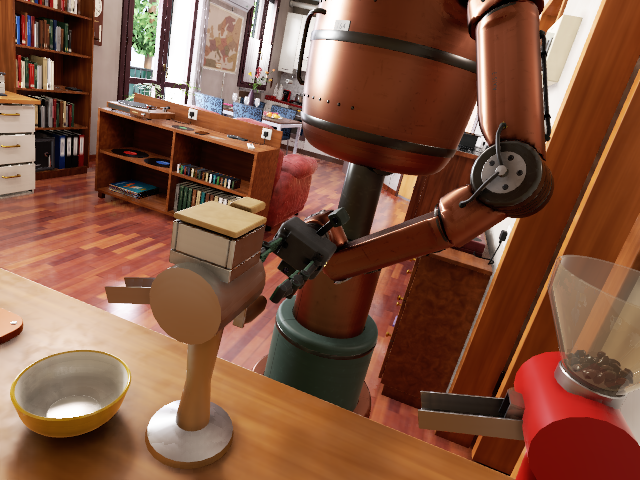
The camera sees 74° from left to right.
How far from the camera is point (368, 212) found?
1.070 metres

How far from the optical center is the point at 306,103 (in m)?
0.977

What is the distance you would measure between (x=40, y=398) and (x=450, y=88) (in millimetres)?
832

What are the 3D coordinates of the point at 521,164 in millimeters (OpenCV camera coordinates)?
(285, -107, 606)

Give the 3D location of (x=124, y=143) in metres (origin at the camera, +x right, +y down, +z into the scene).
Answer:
(-1.746, -0.862, 3.825)

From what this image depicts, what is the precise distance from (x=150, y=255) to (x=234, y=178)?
0.891 m

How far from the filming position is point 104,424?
0.506 meters

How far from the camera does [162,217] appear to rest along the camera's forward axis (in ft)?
11.842

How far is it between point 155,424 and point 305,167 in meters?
3.603

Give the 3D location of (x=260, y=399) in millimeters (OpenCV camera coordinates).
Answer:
(-84, 224, 602)

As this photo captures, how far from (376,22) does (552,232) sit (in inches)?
43.13

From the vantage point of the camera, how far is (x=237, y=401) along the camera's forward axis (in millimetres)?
588

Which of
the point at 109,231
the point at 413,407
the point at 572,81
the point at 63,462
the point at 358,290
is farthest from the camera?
the point at 109,231

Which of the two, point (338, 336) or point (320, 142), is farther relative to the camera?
point (338, 336)

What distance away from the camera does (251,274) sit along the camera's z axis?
1.506 feet

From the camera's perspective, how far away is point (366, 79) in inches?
32.61

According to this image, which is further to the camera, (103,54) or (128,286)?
(103,54)

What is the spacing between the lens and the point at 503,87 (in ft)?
2.131

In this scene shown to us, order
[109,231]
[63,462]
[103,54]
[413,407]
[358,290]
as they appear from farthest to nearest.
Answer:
[103,54] → [109,231] → [413,407] → [358,290] → [63,462]

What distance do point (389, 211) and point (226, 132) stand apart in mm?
2642

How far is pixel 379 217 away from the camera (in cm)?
517.2

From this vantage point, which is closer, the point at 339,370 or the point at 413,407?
the point at 339,370

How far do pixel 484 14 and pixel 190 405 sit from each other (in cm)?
71.6
